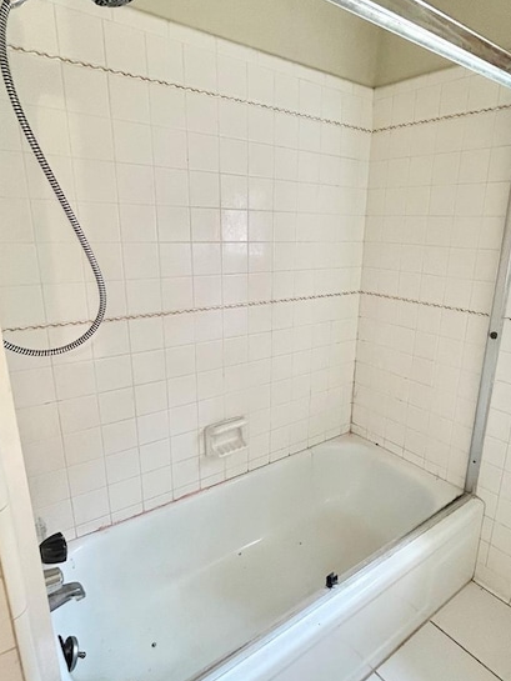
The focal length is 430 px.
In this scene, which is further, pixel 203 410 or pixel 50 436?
pixel 203 410

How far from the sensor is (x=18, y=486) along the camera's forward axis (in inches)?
22.9

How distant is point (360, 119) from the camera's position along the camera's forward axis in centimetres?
174

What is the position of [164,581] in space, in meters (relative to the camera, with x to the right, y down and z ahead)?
(-0.32, 0.89, 1.58)

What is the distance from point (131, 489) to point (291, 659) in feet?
2.48

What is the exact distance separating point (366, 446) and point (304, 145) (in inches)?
52.3

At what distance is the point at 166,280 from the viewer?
56.5 inches

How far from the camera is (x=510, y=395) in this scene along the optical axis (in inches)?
55.4

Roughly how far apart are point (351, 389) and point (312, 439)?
1.02 feet

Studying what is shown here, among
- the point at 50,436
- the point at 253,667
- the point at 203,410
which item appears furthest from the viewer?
the point at 203,410

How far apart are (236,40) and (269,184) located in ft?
1.44

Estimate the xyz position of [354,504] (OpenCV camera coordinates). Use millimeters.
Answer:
(471, 765, 1926)

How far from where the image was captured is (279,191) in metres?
1.59

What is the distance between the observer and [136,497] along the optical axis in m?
1.54

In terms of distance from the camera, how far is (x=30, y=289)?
48.9 inches

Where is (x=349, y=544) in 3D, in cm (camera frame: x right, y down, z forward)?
(42, 88, 179)

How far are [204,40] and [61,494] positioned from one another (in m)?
1.47

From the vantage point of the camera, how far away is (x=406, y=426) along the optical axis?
181 centimetres

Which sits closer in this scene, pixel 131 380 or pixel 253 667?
pixel 253 667

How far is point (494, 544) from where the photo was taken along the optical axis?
1529mm

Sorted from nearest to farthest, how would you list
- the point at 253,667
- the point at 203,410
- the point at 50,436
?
the point at 253,667 < the point at 50,436 < the point at 203,410

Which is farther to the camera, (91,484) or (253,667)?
(91,484)

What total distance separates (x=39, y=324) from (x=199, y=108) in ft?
2.66
